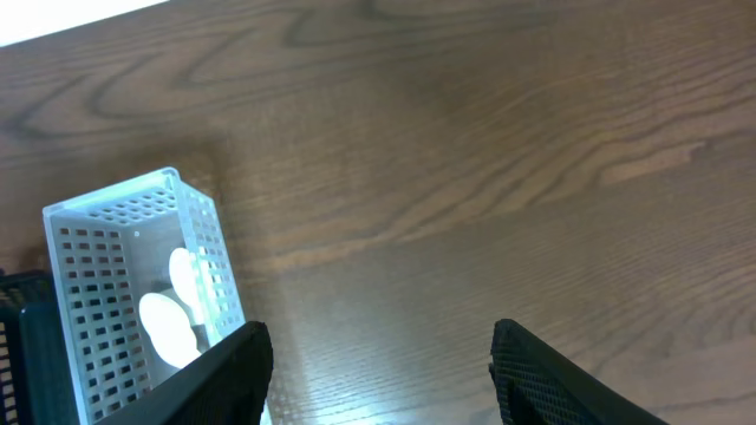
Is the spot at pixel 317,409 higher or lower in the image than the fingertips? lower
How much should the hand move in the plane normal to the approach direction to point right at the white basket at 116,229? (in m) left: 0.274 metres; down: 0.113 metres
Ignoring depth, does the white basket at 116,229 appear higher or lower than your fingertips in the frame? higher
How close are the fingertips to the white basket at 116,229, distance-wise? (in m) 0.410 metres
